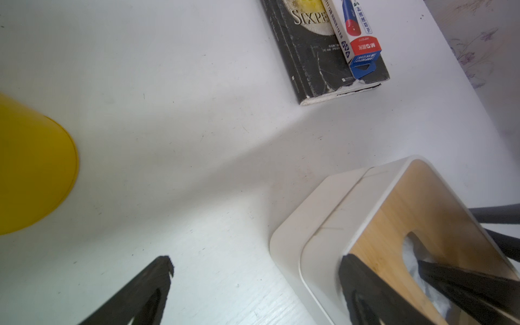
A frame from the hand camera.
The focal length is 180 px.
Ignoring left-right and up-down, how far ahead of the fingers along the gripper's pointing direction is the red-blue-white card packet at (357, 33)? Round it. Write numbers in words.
Twenty-two centimetres
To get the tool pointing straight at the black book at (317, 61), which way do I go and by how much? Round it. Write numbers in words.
Right eight centimetres, up nine centimetres
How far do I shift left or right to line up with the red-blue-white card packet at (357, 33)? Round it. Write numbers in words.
Right thirteen centimetres
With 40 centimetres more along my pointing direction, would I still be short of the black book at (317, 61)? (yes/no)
No
